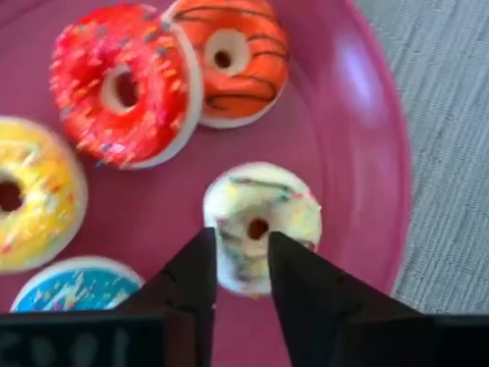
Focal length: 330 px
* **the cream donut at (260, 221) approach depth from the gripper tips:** 1.3 cm
